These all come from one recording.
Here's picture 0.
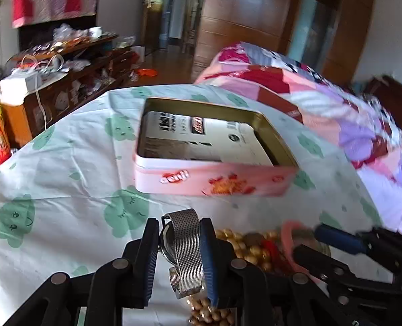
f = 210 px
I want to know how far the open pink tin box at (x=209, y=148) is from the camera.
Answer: 30.2 centimetres
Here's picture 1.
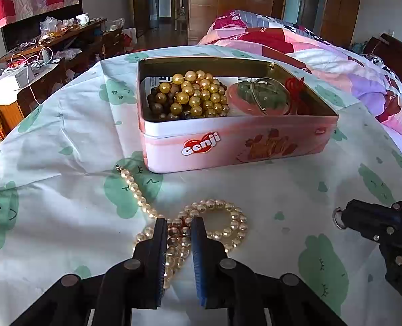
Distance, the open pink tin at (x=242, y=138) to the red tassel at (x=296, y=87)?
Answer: 13.6 centimetres
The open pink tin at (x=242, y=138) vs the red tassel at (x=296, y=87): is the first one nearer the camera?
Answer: yes
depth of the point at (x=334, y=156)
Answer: 20.3 centimetres
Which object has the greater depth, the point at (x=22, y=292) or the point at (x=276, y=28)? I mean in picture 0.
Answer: the point at (x=276, y=28)
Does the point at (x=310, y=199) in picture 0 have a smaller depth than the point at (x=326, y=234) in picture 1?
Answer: no
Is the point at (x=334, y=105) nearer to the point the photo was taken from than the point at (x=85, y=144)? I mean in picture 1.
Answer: no
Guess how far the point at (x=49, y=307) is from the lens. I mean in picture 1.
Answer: 4.2 centimetres
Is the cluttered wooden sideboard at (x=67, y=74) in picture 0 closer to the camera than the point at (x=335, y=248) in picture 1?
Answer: no
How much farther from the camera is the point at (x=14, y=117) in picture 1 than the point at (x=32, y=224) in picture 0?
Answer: 59.5 centimetres
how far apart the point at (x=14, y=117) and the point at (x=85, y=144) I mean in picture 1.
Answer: 104.5 centimetres
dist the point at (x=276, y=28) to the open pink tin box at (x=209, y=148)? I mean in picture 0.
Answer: 306.5 centimetres
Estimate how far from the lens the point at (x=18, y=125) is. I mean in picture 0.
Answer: 79.5 centimetres
